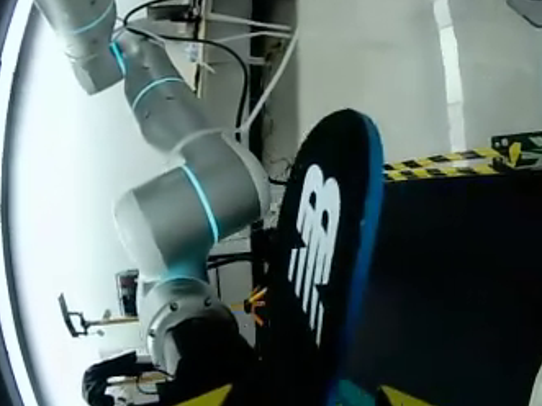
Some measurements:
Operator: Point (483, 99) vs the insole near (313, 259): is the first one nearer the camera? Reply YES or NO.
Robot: NO
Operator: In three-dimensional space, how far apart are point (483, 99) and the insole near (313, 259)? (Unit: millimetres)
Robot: 1337
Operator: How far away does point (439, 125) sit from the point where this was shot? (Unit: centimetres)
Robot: 134.7
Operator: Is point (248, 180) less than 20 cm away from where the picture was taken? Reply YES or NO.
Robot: NO
